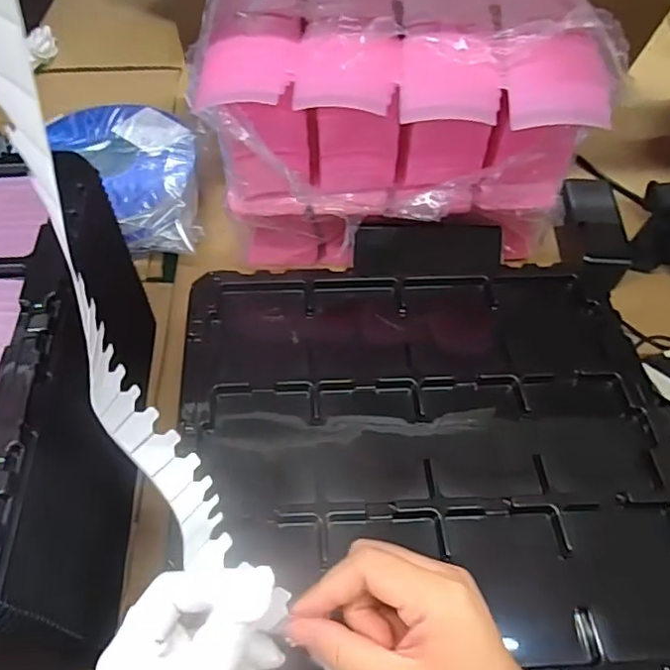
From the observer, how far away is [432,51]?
0.444 m

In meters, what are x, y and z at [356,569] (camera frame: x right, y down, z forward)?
(0.010, 0.113, 0.272)

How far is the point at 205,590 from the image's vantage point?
0.904 feet

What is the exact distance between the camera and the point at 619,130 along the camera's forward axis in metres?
0.811

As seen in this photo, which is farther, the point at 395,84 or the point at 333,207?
the point at 333,207

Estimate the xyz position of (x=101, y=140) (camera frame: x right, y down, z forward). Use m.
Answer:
(-0.275, -0.229, 0.654)

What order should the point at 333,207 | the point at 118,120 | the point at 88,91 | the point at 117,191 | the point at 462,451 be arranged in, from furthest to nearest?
the point at 88,91 > the point at 118,120 > the point at 117,191 > the point at 333,207 > the point at 462,451

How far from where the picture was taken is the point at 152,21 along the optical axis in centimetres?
100.0

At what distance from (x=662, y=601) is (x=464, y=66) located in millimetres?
436

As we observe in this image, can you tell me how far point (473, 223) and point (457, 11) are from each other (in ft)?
0.729

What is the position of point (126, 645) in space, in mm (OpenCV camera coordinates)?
(-102, 152, 271)

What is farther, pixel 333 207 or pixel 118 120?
pixel 118 120

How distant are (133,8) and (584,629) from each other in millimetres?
1104

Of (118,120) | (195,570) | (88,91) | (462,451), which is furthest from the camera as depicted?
(88,91)

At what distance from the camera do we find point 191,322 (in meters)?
0.488

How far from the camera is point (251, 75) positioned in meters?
0.440

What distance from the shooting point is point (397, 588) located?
0.264 m

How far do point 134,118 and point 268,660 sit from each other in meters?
0.617

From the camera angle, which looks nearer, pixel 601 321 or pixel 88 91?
pixel 601 321

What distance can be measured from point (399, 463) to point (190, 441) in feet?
0.522

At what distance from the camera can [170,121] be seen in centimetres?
66.8

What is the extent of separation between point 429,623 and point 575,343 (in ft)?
1.117

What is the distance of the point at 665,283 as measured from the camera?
69.1cm
